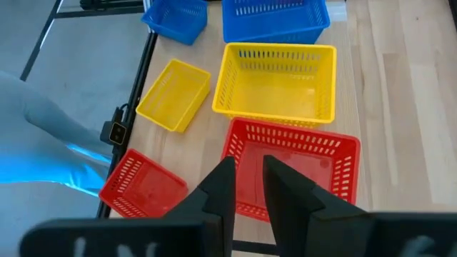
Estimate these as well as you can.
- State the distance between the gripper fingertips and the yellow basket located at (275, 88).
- 11.0 inches
